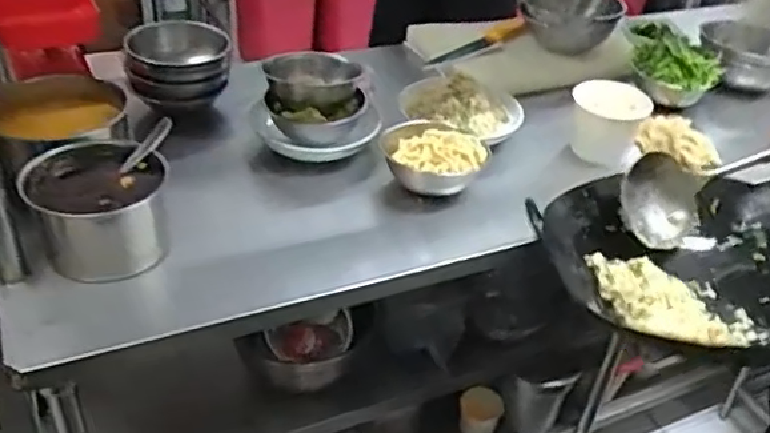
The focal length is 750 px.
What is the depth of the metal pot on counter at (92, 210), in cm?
101.4
